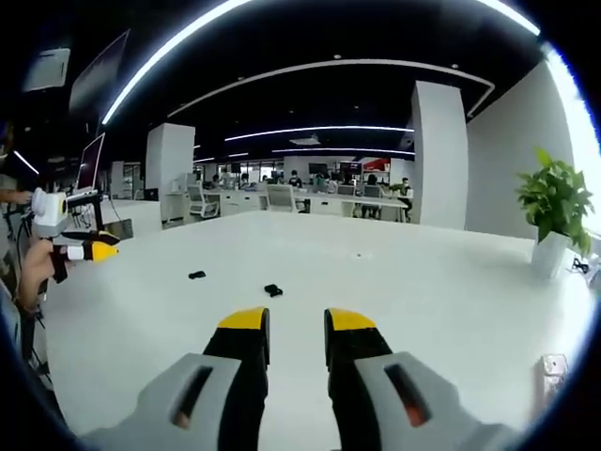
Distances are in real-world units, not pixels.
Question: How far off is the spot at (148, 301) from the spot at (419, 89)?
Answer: My estimate is 2.74 meters.

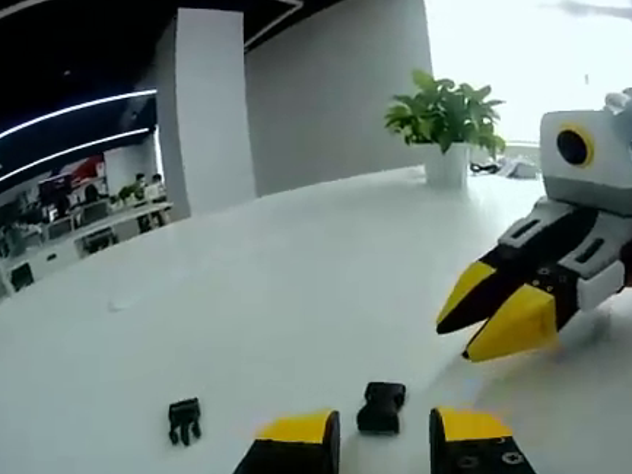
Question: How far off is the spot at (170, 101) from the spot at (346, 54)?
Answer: My estimate is 1.68 meters.

